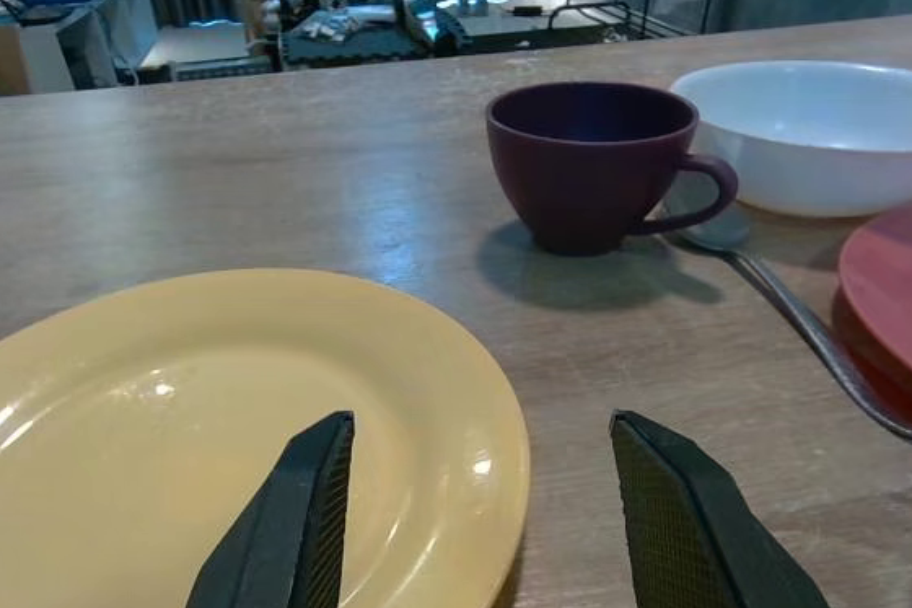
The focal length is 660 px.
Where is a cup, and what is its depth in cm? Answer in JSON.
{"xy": [561, 175], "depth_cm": 27.8}
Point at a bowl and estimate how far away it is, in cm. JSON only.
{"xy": [857, 136], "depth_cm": 38.4}
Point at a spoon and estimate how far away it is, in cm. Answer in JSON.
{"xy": [723, 237], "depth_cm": 31.6}
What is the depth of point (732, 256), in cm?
31.1
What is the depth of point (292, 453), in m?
0.092
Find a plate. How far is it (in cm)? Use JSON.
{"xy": [75, 468], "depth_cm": 21.2}
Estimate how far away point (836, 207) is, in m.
0.312
